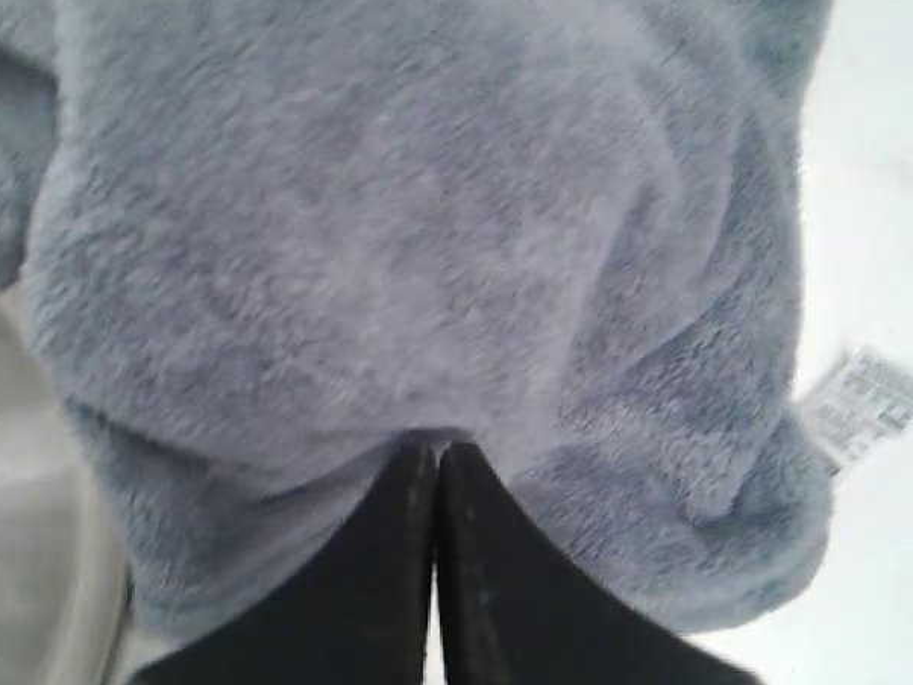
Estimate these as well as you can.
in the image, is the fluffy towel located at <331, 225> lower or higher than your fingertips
Higher
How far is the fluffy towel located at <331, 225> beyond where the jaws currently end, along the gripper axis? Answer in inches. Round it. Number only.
2
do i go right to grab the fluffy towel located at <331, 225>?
No
